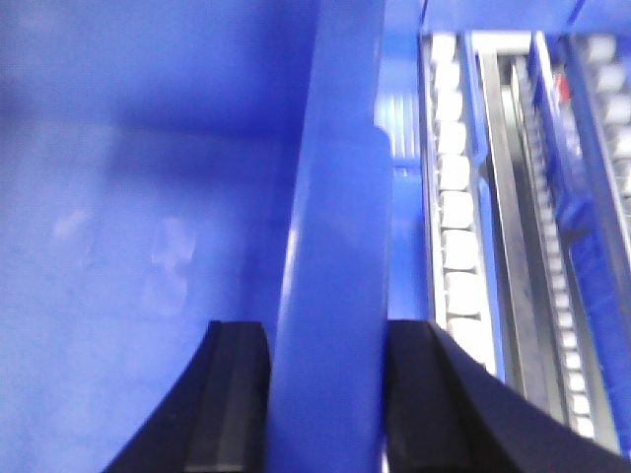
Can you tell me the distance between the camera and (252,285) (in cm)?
28.1

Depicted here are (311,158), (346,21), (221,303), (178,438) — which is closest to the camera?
(178,438)

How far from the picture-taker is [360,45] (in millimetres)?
149

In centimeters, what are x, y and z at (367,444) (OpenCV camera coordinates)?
(1.0, 4.2, 9.3)

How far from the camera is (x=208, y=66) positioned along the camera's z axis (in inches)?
9.95

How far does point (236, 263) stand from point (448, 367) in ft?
0.660

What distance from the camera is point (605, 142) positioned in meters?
0.441

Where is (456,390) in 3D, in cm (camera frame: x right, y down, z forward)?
(2.5, 2.9, 8.7)

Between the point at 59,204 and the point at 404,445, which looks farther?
the point at 59,204

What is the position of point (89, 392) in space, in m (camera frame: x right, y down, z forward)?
(-0.117, 0.087, 0.254)

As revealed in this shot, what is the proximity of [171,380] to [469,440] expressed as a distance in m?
0.212

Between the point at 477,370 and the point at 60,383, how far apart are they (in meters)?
0.238

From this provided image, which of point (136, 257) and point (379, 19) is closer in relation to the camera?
point (379, 19)

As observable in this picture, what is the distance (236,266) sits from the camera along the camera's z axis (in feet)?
0.923

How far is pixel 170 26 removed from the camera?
9.09 inches

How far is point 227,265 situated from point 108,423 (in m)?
0.099

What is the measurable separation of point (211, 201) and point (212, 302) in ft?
0.201

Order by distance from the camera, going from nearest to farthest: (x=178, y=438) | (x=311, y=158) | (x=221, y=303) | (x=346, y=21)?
(x=178, y=438)
(x=311, y=158)
(x=346, y=21)
(x=221, y=303)

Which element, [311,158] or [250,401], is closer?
[250,401]

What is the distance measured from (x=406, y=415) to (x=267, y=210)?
222 millimetres

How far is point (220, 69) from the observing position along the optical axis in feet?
0.832

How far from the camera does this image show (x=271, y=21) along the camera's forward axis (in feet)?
0.731

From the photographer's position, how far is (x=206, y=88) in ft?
0.885
